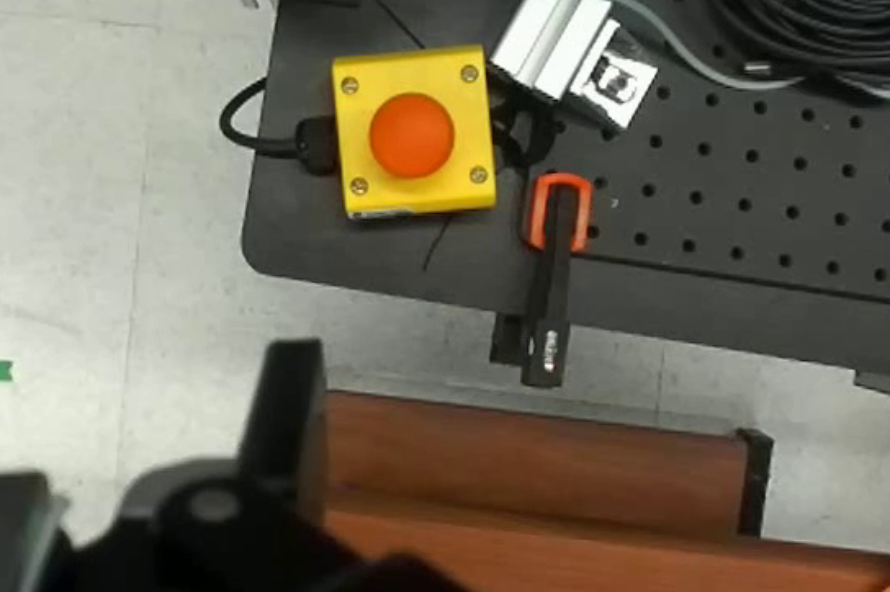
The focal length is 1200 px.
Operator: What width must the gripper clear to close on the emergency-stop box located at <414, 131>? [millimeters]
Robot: That'd be about 73 millimeters.
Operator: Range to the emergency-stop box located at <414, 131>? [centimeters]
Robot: 53.9 centimeters or so.
